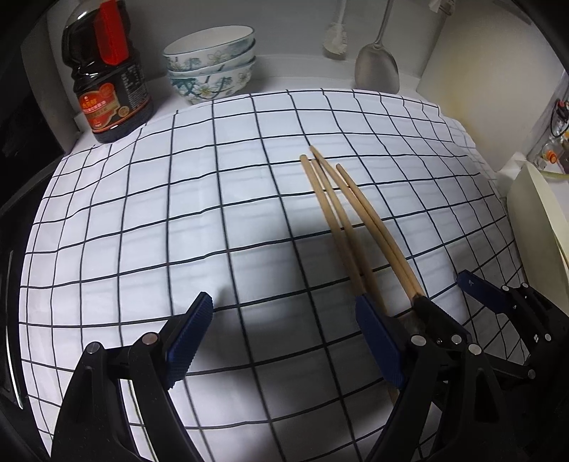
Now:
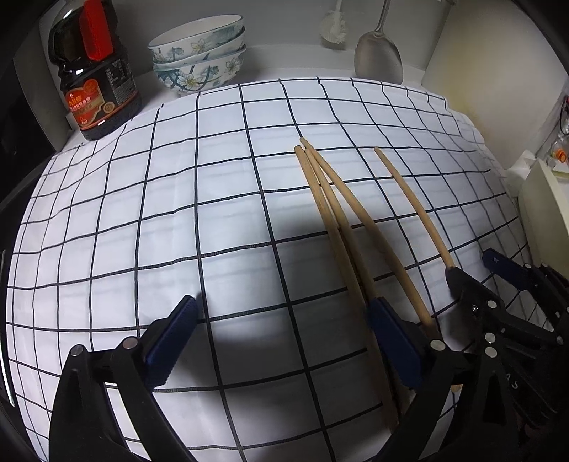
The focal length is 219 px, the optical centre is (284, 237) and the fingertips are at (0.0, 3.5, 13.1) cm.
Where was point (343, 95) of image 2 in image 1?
[345, 106]
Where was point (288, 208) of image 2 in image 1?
[302, 210]
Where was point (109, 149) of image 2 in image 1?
[127, 152]
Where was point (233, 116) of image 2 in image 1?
[248, 125]
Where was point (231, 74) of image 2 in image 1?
[242, 84]
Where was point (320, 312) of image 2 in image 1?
[332, 297]
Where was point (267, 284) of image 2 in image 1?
[287, 274]
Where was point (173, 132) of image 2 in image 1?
[192, 138]
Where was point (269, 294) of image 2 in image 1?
[289, 282]
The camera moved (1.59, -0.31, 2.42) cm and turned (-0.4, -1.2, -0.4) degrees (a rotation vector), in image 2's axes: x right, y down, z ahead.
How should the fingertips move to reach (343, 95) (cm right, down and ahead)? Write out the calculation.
Match in image 1: (345, 106)
Lens distortion: too large to triangulate
Estimated depth ≈ 21.3 cm
Right of the camera ≈ 7.1 cm
Down from the camera ≈ -17.0 cm
Offset = (right, down, depth) - fingertips = (7.1, -17.0, 21.3) - (0.0, 3.5, 13.1) = (7.1, -20.5, 8.2) cm
Is that point where the fingertips would close? no
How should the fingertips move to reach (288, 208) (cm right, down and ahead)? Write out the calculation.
Match in image 1: (302, 210)
Lens distortion: small
With the camera's turn undone = (302, 210) rotated by (0.4, 1.2, 0.4) degrees = (307, 209)
Shift in x = 307 - 288 = 19 px
Pixels from centre = 307 - 284 = 23 px
Depth = (focal length * move right - pixels from centre * move ahead) / shift = (219 * 1.59 - 23 * 2.42) / 19 = (348.21 - 55.66) / 19 = 292.55 / 19 = 15.4 cm
Right of the camera = (x - centre x) * depth / focal length = (288 - 284) * 15.4 / 219 = 0.3 cm
Down from the camera = (y - centre y) * depth / focal length = (208 - 237) * 15.4 / 219 = -2.0 cm
Offset = (right, down, depth) - fingertips = (0.3, -2.0, 15.4) - (0.0, 3.5, 13.1) = (0.3, -5.5, 2.3) cm
Is that point where the fingertips would close? no
